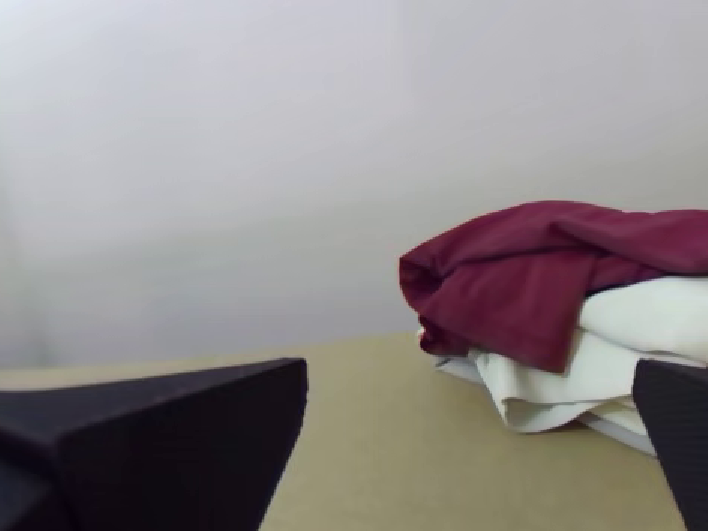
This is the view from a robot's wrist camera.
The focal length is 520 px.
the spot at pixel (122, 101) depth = 67 centimeters
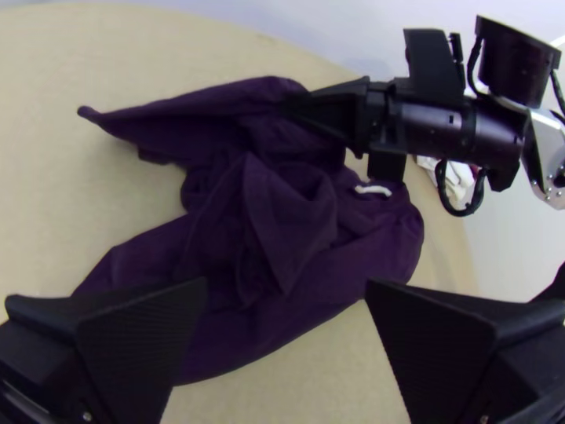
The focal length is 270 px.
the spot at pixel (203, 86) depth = 31 centimeters
